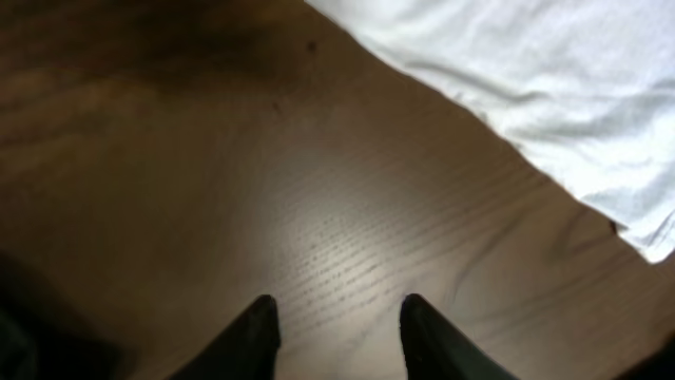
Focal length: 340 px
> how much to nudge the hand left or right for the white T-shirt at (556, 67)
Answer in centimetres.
14 centimetres right.
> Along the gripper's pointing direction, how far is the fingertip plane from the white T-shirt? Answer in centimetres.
Roughly 15 centimetres.
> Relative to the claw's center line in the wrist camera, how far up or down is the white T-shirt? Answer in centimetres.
5 centimetres up.
